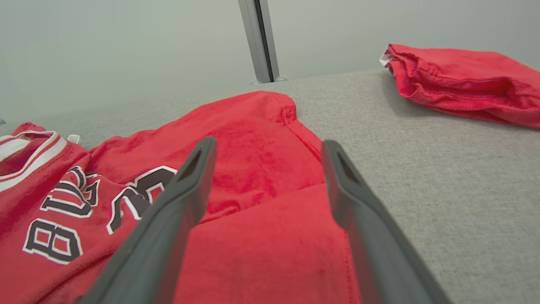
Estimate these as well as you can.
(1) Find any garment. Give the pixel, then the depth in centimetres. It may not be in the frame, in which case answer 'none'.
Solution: [230, 195], 20.8 centimetres
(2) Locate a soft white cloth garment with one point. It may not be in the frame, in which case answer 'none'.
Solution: none
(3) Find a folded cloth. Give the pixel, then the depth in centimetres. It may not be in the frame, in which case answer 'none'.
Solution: [480, 88], 23.2 centimetres
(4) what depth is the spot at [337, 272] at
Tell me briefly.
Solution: 14.1 centimetres or so.
